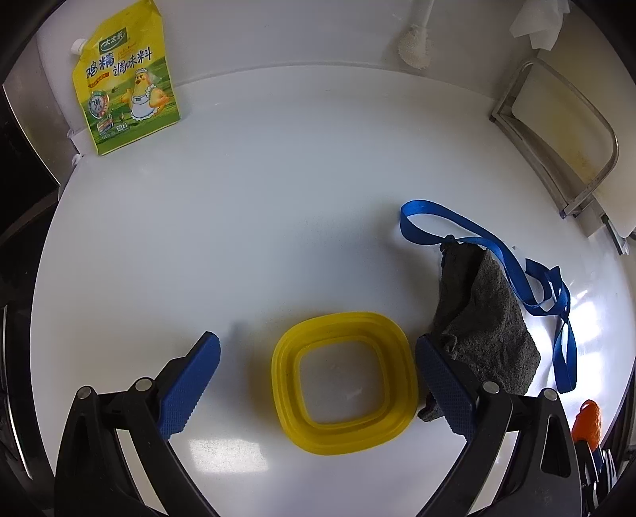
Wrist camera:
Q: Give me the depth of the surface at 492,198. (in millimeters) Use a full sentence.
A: From where the picture was taken, the surface at 492,198 is about 198 mm away.
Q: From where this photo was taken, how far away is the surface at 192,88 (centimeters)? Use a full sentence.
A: The distance between the lens and the surface at 192,88 is 19.7 cm.
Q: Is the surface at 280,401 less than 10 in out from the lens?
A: yes
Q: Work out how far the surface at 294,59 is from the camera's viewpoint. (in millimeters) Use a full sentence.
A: In camera coordinates, the surface at 294,59 has a depth of 205 mm.
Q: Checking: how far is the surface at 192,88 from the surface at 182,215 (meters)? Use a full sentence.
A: Between the surface at 192,88 and the surface at 182,215, the distance is 0.175 m.
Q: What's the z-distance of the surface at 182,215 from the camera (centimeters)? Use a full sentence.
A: Along the camera's viewing axis, the surface at 182,215 is 16.1 cm out.
